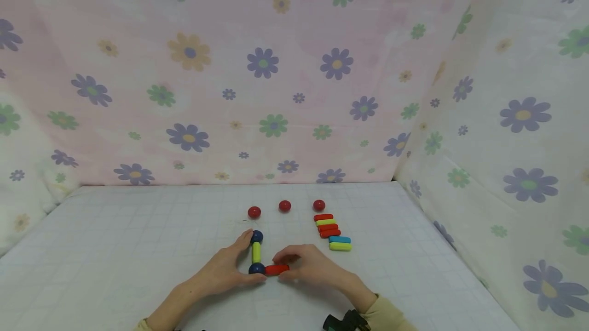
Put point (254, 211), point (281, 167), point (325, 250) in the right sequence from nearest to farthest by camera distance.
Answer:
1. point (325, 250)
2. point (254, 211)
3. point (281, 167)

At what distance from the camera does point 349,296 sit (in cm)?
36.7

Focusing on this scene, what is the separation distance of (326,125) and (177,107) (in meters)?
0.35

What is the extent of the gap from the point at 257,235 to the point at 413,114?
52.9cm

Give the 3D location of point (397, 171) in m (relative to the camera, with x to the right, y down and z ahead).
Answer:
(0.385, 0.024, 0.769)

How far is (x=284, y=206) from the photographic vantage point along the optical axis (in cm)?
59.7

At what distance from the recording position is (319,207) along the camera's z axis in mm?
611

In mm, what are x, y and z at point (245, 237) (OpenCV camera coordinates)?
(-98, 177, 481)

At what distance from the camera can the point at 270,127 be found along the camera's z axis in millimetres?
538

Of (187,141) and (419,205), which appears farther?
(419,205)

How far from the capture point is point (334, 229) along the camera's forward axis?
55.9 centimetres

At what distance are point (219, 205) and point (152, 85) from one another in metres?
0.35

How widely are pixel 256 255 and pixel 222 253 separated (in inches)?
3.23

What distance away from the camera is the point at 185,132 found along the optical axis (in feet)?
1.69

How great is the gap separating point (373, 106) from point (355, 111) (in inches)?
1.79

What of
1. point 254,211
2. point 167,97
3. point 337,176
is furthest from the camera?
point 337,176

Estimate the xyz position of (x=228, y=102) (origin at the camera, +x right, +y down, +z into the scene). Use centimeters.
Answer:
(-13.2, -15.3, 46.8)

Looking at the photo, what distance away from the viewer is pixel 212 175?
0.64 metres

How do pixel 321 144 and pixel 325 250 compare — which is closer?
pixel 325 250

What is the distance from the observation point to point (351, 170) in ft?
2.31

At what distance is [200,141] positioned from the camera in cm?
53.8

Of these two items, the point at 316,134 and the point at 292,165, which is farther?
the point at 292,165

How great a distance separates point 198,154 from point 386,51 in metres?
0.52
